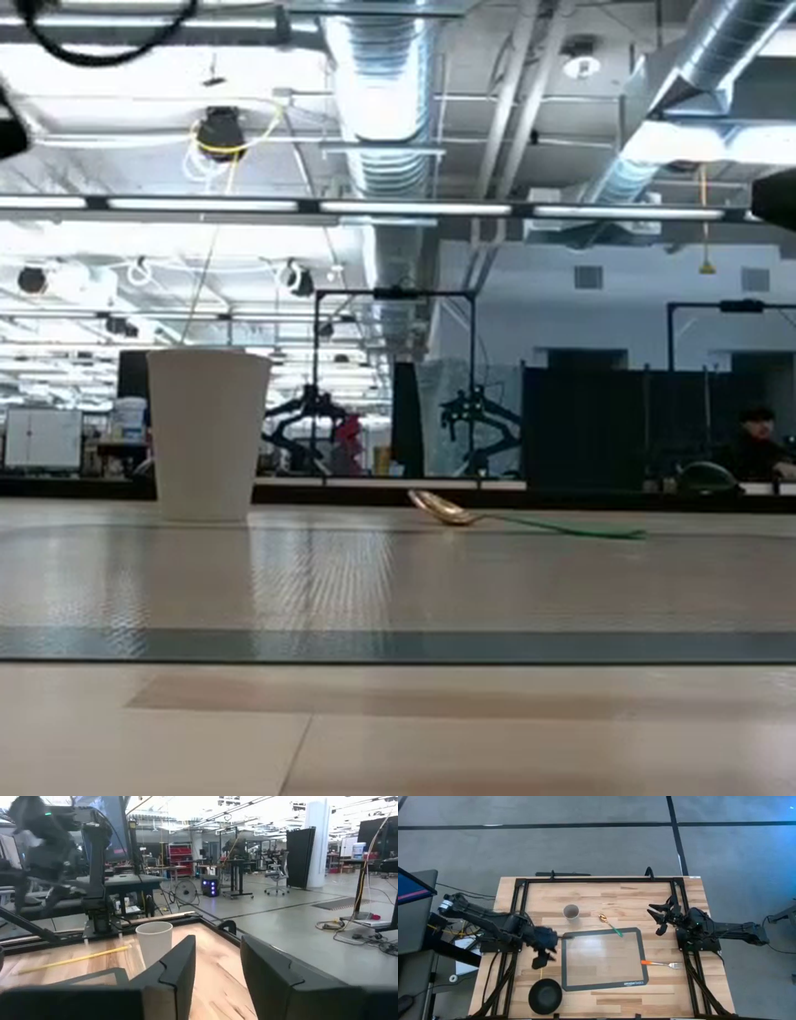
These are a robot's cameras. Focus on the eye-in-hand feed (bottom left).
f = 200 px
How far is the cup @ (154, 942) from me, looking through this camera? Its depth is about 16.7 in.
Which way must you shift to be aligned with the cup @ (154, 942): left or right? Left, no doubt.
